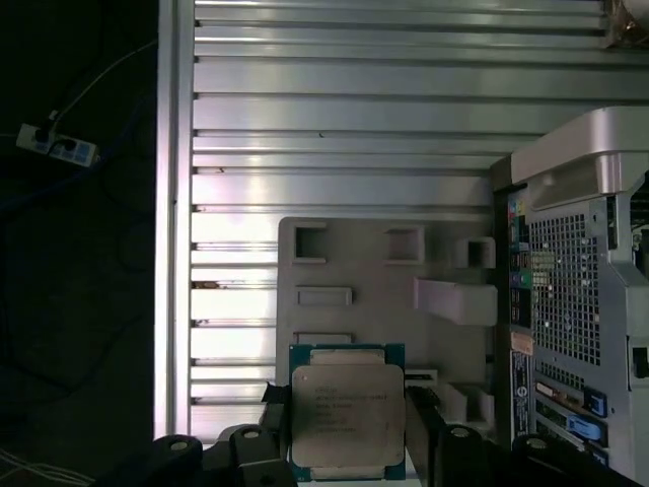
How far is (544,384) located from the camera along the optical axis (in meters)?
0.351

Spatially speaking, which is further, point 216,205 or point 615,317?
point 216,205

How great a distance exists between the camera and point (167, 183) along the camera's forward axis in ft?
1.361

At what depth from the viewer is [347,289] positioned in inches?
15.75

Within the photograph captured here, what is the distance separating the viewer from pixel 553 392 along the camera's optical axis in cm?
33.8

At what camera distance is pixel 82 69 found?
1.224m

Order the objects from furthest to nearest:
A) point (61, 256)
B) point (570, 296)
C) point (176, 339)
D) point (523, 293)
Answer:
point (61, 256), point (176, 339), point (523, 293), point (570, 296)

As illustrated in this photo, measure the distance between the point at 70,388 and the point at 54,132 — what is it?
2.508 ft

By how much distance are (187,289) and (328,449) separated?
0.984 ft

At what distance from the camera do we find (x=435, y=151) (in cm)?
42.8

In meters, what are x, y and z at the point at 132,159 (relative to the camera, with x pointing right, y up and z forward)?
(-0.576, 0.271, 1.208)

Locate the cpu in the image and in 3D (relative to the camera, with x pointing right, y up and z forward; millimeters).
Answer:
(348, 411), at (10, -61, 151)

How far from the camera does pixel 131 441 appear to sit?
1.181m

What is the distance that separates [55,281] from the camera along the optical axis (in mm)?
1186

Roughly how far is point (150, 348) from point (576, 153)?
3.929 feet

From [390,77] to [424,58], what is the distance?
43 millimetres

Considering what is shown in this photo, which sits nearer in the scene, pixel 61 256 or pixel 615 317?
pixel 615 317

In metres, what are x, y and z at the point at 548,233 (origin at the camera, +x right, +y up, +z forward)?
(0.194, 0.013, 0.343)
